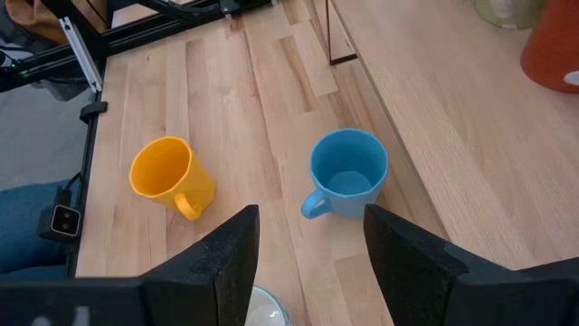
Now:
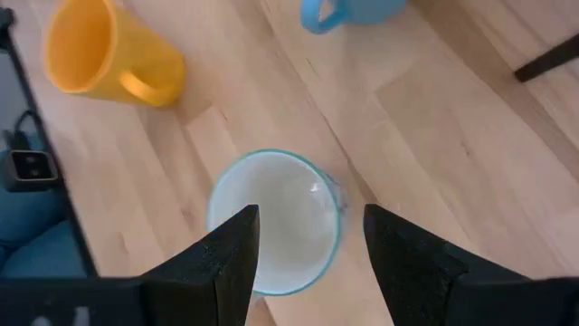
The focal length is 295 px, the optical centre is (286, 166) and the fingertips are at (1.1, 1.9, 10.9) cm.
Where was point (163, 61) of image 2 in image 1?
[203, 190]
